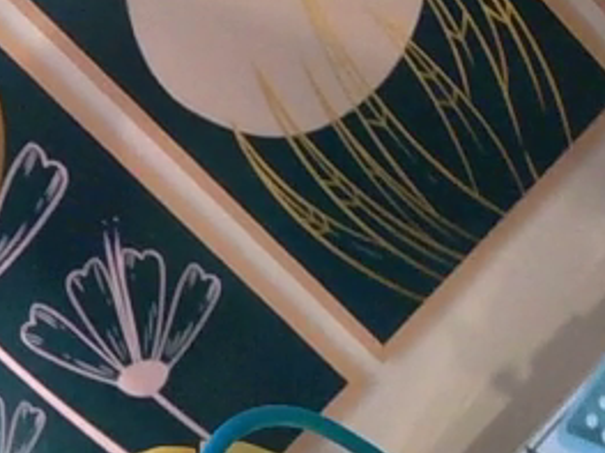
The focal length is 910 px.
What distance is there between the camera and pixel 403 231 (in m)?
0.795

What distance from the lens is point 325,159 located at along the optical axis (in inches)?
30.22

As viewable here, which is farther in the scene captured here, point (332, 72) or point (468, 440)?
point (468, 440)

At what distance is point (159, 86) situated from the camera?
2.360 ft

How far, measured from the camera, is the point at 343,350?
0.795 m

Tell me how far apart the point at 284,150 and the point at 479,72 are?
18.3cm

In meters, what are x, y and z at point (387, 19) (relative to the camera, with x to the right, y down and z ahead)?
(0.070, -0.173, 0.764)

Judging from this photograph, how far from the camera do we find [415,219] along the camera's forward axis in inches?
31.35

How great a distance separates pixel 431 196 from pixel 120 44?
11.54 inches

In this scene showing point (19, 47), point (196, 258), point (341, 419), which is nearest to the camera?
point (19, 47)

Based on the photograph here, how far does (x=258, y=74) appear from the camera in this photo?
0.741m

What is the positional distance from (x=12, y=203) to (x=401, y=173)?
1.065 feet

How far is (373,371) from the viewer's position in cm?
80.5

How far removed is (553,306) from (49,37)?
0.492 m

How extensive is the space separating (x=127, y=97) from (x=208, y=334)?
0.207 meters

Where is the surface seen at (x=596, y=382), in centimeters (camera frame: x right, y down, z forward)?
(18.7, 9.9, 62.3)

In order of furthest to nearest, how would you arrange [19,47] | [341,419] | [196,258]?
[341,419] → [196,258] → [19,47]

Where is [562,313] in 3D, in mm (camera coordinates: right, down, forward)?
(225, 75, 843)

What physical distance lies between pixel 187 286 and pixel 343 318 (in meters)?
0.138

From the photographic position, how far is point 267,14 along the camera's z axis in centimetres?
73.6

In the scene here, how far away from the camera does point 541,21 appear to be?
31.53 inches

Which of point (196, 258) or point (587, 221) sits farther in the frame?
point (587, 221)
